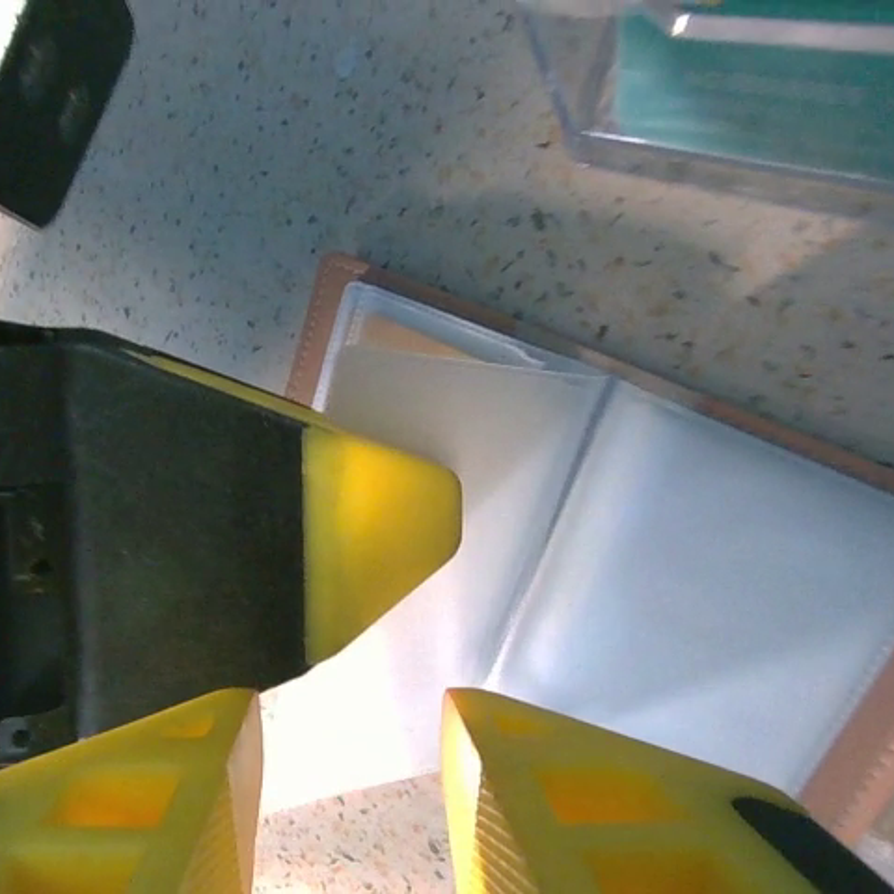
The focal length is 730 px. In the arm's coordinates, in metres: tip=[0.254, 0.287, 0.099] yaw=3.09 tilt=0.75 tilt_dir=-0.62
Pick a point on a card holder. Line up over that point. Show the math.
Card holder: pixel (710, 559)
Spot straight below the gripper: (584, 589)
Gap right in the picture: about 0.023 m
Gap up in the picture: about 0.008 m
Picture right, in the arm's axes = (cos(yaw), sin(yaw)) = (cos(3.09), sin(3.09)) = (-0.999, 0.052)
Picture up, in the arm's axes = (-sin(yaw), cos(yaw)) = (-0.052, -0.999)
Move = gap right * picture right + gap up * picture up = 0.023 * (-0.999, 0.052) + 0.008 * (-0.052, -0.999) = (-0.023, -0.007) m
Goal = tip + move = (0.254, 0.287) + (-0.023, -0.007) = (0.231, 0.280) m
Distance to move = sqrt((-0.023)^2 + (-0.007)^2) = 0.024 m
Lined up before moving (within 0.02 m)? 0.024 >= 0.02, so no
